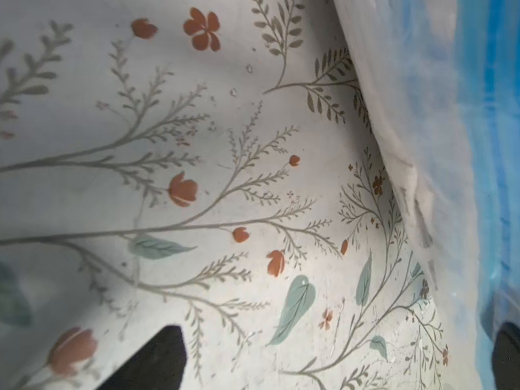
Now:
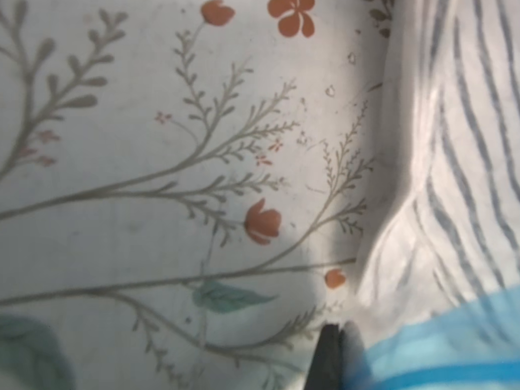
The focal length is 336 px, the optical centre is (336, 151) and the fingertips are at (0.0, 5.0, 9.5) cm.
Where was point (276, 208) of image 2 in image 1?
[193, 179]
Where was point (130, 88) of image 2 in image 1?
[75, 82]
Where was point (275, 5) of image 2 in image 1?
[189, 26]
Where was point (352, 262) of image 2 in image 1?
[254, 223]
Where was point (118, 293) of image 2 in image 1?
[67, 241]
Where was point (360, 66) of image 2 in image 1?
[256, 75]
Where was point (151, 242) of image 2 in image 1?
[93, 201]
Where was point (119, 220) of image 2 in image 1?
[67, 183]
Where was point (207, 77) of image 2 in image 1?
[137, 77]
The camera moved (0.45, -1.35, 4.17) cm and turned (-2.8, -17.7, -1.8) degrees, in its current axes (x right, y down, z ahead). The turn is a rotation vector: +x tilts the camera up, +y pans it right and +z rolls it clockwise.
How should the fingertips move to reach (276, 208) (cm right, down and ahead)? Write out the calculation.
In image 1: (193, 179)
Lens distortion: small
With the camera's turn undone = (193, 179) rotated by (2.8, 17.7, 1.8) degrees = (304, 158)
Disparity in y = 158 - 208 = -50 px
Pixels from centre = 158 - 151 = 7 px
Depth = (focal length * move down - pixels from centre * move ahead) / disparity = (336 * (-1.35) - 7 * 4.17) / (-50) = (-453.6 - 29.19) / (-50) = -482.79 / (-50) = 9.7 cm
Right of the camera = (x - centre x) * depth / focal length = (276 - 336) * 9.7 / 336 = -1.7 cm
Down from the camera = (y - centre y) * depth / focal length = (208 - 151) * 9.7 / 336 = 1.6 cm
From the fingertips = (right, down, depth) - fingertips = (-1.7, 1.6, 9.7) - (0.0, 5.0, 9.5) = (-1.7, -3.4, 0.2) cm
Between the fingers? no
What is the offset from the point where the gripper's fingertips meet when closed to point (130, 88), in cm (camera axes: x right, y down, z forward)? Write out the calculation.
In image 1: (75, 82)
Lens distortion: small
With the camera's turn undone = (75, 82) rotated by (2.8, 17.7, 1.8) degrees = (213, 72)
Disparity in x = 213 - 130 = 83 px
Pixels from centre = 213 - 336 = -123 px
Depth = (focal length * move right - pixels from centre * move ahead) / disparity = (336 * 0.45 - (-123) * 4.17) / 83 = (151.2 - (-512.91)) / 83 = 664.11 / 83 = 8.0 cm
Right of the camera = (x - centre x) * depth / focal length = (130 - 336) * 8.0 / 336 = -4.9 cm
Down from the camera = (y - centre y) * depth / focal length = (88 - 151) * 8.0 / 336 = -1.5 cm
From the fingertips = (right, down, depth) - fingertips = (-4.9, -1.5, 8.0) - (0.0, 5.0, 9.5) = (-4.9, -6.5, -1.5) cm
Between the fingers? no
